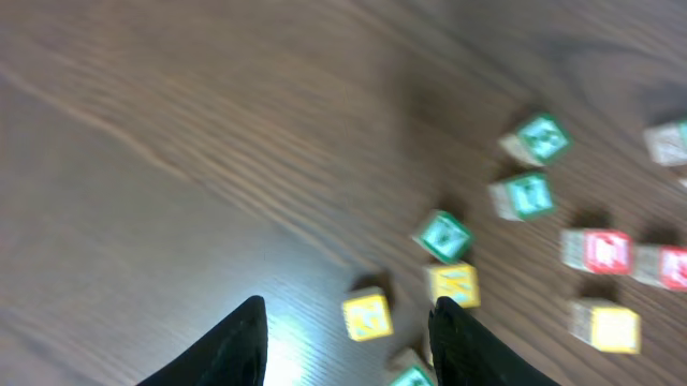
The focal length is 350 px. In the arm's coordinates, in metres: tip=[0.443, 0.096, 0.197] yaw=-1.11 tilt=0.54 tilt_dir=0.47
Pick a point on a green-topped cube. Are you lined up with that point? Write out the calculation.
Green-topped cube: pixel (442, 236)
Spot straight below the gripper: (346, 252)
Error right in the image ≈ 0.073 m
Error up in the image ≈ 0.015 m
Image right, in the arm's axes = (cos(yaw), sin(yaw)) = (cos(-1.11), sin(-1.11)) = (0.445, -0.896)
Image up, in the arm's axes = (-sin(yaw), cos(yaw)) = (0.896, 0.445)
Move = error right × image right + error up × image up = 0.073 × (0.445, -0.896) + 0.015 × (0.896, 0.445) = (0.046, -0.059) m
Target = tip + move = (0.443, 0.096) + (0.046, -0.059) = (0.489, 0.037) m
Distance to move = √(0.046² + (-0.059)²) = 0.075 m
Lined up (within 0.02 m)? 0.075 ≥ 0.02, so no
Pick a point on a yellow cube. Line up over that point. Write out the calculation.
Yellow cube: pixel (366, 307)
Spot straight below the gripper: (346, 252)
Error right in the image ≈ 0.016 m
Error up in the image ≈ -0.038 m
Image right, in the arm's axes = (cos(yaw), sin(yaw)) = (cos(-1.11), sin(-1.11)) = (0.445, -0.896)
Image up, in the arm's axes = (-sin(yaw), cos(yaw)) = (0.896, 0.445)
Move = error right × image right + error up × image up = 0.016 × (0.445, -0.896) + (-0.038) × (0.896, 0.445) = (-0.027, -0.031) m
Target = tip + move = (0.443, 0.096) + (-0.027, -0.031) = (0.416, 0.065) m
Distance to move = √((-0.027)² + (-0.031)²) = 0.041 m
Lined up to begin with (within 0.02 m)? 0.041 ≥ 0.02, so no
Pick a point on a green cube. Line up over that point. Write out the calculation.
Green cube: pixel (521, 194)
Spot straight below the gripper: (346, 252)
Error right in the image ≈ 0.133 m
Error up in the image ≈ 0.047 m
Image right, in the arm's axes = (cos(yaw), sin(yaw)) = (cos(-1.11), sin(-1.11)) = (0.445, -0.896)
Image up, in the arm's axes = (-sin(yaw), cos(yaw)) = (0.896, 0.445)
Move = error right × image right + error up × image up = 0.133 × (0.445, -0.896) + 0.047 × (0.896, 0.445) = (0.101, -0.098) m
Target = tip + move = (0.443, 0.096) + (0.101, -0.098) = (0.544, -0.002) m
Distance to move = √(0.101² + (-0.098)²) = 0.141 m
Lined up to begin with (within 0.02 m)? 0.141 ≥ 0.02, so no
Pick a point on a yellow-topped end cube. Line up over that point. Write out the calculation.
Yellow-topped end cube: pixel (616, 336)
Spot straight below the gripper: (346, 252)
Error right in the image ≈ 0.201 m
Error up in the image ≈ -0.058 m
Image right, in the arm's axes = (cos(yaw), sin(yaw)) = (cos(-1.11), sin(-1.11)) = (0.445, -0.896)
Image up, in the arm's axes = (-sin(yaw), cos(yaw)) = (0.896, 0.445)
Move = error right × image right + error up × image up = 0.201 × (0.445, -0.896) + (-0.058) × (0.896, 0.445) = (0.037, -0.206) m
Target = tip + move = (0.443, 0.096) + (0.037, -0.206) = (0.480, -0.110) m
Distance to move = √(0.037² + (-0.206)²) = 0.209 m
Lined up to begin with (within 0.02 m)? 0.209 ≥ 0.02, so no
